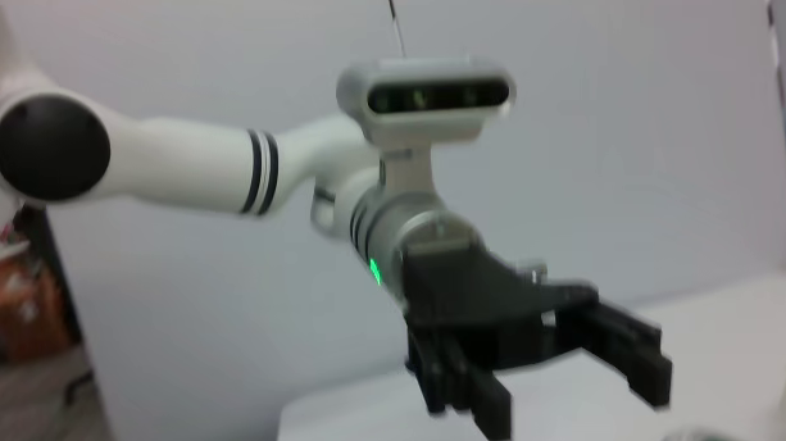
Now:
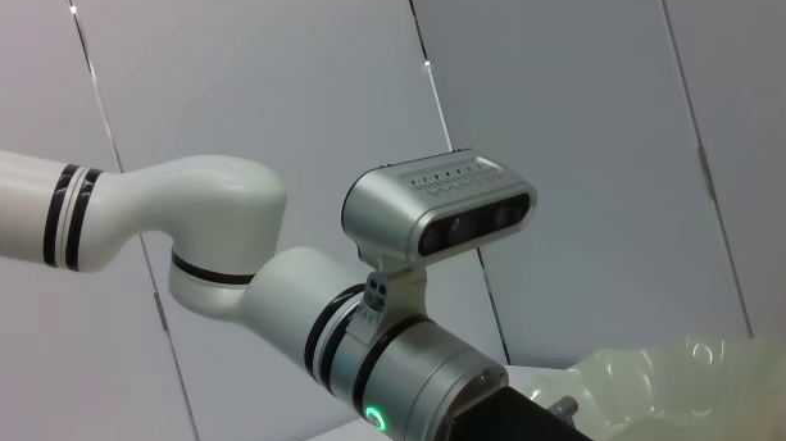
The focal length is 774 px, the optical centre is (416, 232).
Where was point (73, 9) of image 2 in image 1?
out of view
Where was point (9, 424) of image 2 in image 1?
[296, 279]
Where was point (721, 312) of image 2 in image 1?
out of view
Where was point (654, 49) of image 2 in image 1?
out of view
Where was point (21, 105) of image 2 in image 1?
out of view
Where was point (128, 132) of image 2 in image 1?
[406, 1]
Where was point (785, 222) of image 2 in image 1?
out of view
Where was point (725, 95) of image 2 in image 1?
out of view
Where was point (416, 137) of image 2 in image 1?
[724, 0]
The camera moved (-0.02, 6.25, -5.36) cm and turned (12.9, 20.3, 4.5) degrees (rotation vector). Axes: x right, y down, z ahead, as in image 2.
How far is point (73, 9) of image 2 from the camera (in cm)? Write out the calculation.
In image 1: out of view, so can't triangulate
Depth ≈ 83.9 cm
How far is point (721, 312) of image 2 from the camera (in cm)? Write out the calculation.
In image 1: out of view, so can't triangulate
Depth ≈ 68.8 cm
